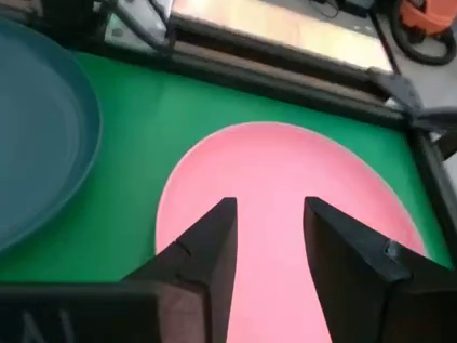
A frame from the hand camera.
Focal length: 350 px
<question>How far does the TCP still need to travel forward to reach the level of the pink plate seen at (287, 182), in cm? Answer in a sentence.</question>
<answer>The approach depth from the fingertips to the pink plate seen at (287, 182) is about 16.6 centimeters.</answer>
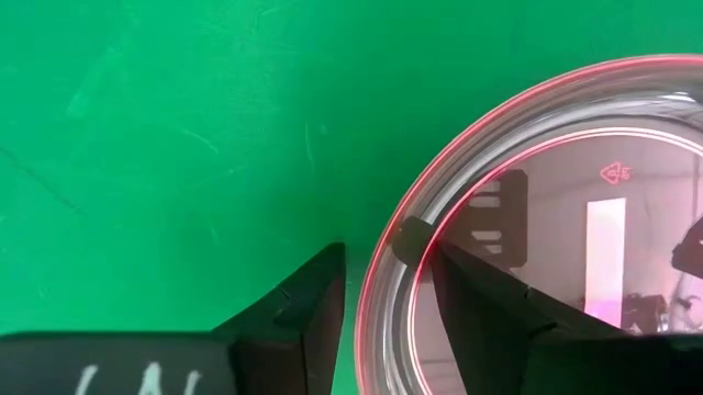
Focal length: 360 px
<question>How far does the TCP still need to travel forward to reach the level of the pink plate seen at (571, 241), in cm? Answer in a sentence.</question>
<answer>The approach depth from the fingertips to the pink plate seen at (571, 241) is about 0.8 centimeters.</answer>
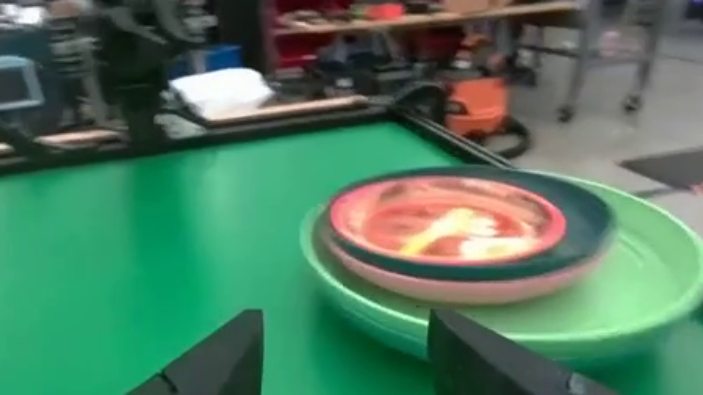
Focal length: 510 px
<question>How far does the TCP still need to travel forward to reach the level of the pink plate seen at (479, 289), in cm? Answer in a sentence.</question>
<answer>The approach depth from the fingertips to the pink plate seen at (479, 289) is about 16.2 centimeters.</answer>
